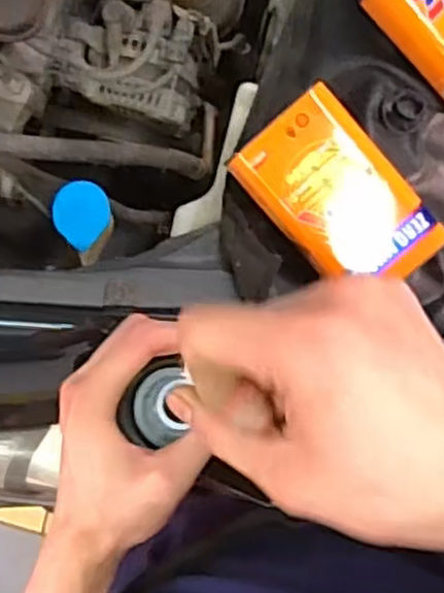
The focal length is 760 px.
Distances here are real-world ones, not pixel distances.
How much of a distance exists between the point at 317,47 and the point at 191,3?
0.28m

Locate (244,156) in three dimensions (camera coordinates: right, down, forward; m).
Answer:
(0.020, -0.129, 0.689)

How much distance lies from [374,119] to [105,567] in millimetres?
506

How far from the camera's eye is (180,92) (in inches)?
35.79

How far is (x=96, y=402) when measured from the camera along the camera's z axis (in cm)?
42.4

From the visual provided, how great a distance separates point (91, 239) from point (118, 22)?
27.5 centimetres

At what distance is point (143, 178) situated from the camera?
1260mm

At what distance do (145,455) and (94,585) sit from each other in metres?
0.08

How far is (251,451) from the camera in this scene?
29.1 centimetres

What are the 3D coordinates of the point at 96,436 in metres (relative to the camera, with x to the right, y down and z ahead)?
(-0.070, 0.078, 0.419)

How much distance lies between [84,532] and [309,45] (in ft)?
1.78

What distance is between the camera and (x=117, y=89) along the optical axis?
848 millimetres

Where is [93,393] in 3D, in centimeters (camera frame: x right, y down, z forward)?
(-7.3, 5.4, 42.5)

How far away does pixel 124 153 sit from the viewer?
83.2cm

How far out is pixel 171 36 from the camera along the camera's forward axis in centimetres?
85.5

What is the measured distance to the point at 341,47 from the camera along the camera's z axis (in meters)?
0.76

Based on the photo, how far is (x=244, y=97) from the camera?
0.81 m

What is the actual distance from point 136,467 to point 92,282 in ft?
1.04
